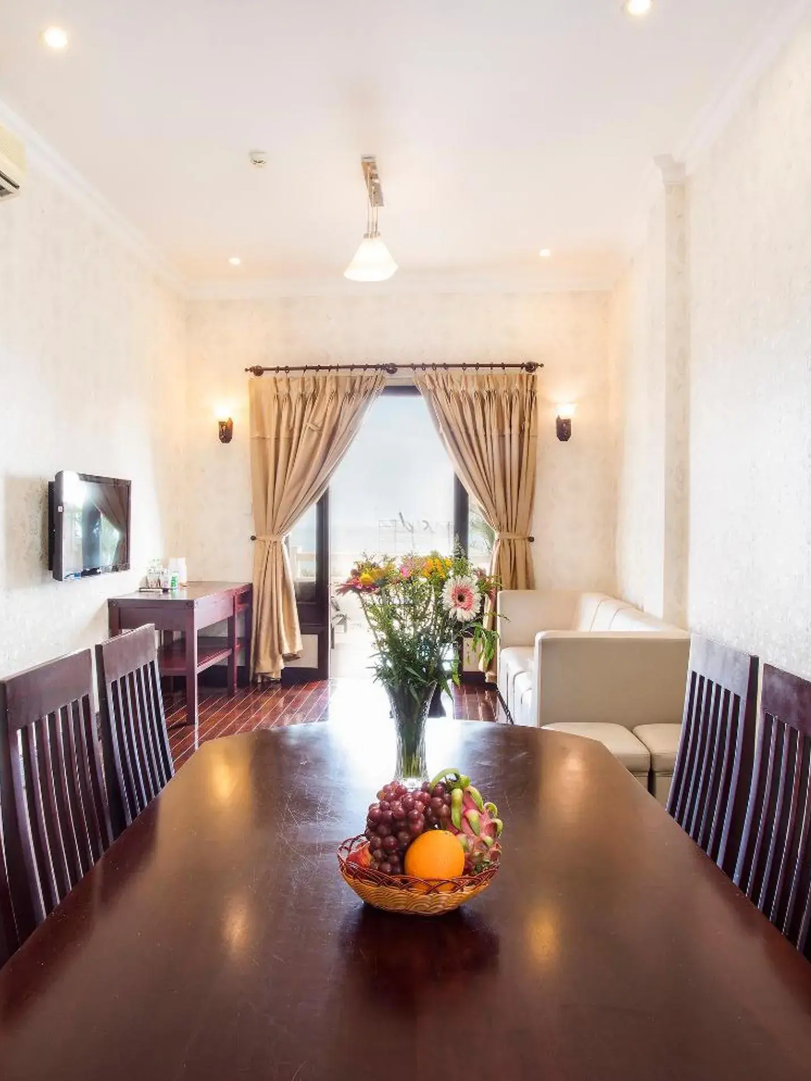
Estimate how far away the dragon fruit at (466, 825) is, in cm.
112.6
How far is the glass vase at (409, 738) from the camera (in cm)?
143.4
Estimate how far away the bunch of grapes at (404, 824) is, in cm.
109.7
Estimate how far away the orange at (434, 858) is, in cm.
107.4
